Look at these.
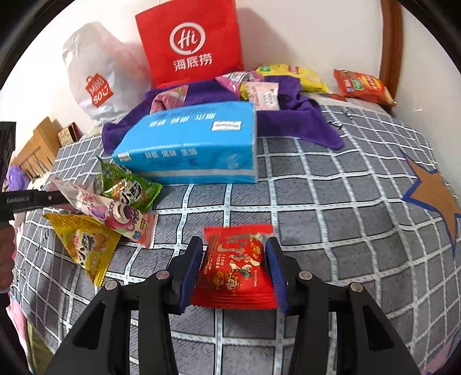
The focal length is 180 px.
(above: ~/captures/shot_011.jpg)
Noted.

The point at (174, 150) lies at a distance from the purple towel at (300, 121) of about 16 centimeters.
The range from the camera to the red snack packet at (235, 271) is 10 centimeters.
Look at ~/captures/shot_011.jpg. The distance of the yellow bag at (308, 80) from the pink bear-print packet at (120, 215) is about 45 centimeters.
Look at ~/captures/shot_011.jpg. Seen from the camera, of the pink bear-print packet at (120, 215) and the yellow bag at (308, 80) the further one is the yellow bag.
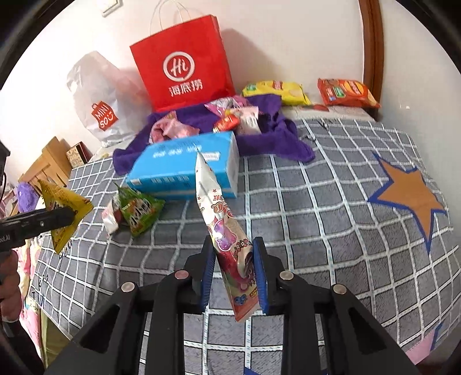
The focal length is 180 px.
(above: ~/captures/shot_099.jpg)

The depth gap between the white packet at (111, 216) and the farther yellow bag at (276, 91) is 17 centimeters.
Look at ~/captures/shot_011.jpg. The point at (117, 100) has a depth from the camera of 35 centimeters.
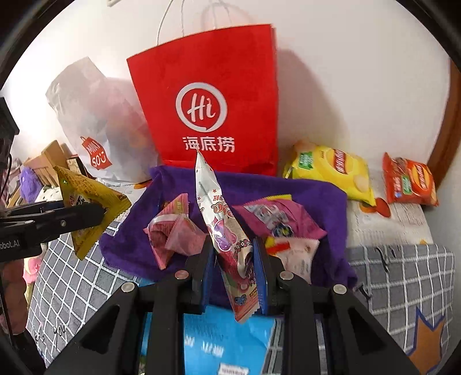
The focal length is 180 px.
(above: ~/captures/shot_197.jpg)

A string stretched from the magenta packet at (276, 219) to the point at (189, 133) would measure 20 centimeters.
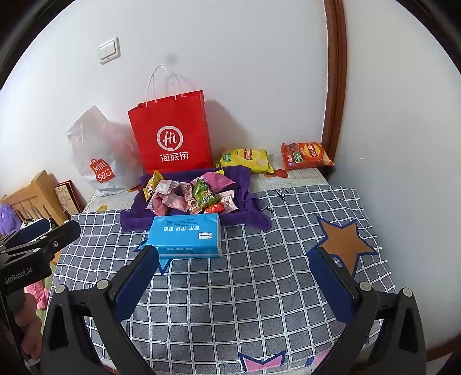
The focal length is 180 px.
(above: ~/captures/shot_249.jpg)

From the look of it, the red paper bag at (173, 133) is 49 centimeters from the camera.
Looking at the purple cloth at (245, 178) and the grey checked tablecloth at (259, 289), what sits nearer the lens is the grey checked tablecloth.
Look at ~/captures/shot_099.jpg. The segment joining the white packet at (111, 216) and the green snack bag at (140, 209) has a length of 6 centimeters.
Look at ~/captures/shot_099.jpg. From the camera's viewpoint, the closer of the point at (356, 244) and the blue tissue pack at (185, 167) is the point at (356, 244).
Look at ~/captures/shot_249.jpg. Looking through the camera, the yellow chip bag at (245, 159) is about 60 centimeters away.
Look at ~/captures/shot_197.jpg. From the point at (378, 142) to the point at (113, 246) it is 57 centimeters.
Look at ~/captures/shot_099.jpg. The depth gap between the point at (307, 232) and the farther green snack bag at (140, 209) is 3 centimeters.
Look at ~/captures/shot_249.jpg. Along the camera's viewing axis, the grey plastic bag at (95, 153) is 43 centimeters out.
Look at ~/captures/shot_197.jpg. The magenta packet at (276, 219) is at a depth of 21 centimeters.
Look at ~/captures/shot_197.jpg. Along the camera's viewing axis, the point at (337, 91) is 26 centimeters out.
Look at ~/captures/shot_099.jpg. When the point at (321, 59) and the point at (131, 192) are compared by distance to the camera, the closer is the point at (131, 192).
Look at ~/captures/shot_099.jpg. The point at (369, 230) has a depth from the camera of 16 centimeters.
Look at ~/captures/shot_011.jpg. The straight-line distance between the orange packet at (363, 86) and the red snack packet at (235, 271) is 53 centimeters.
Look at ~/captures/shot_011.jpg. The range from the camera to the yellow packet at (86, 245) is 12 centimeters.
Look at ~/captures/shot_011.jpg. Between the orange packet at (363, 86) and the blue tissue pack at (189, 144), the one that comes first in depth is the blue tissue pack.
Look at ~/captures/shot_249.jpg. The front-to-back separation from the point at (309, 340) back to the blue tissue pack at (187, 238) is 13 centimeters.
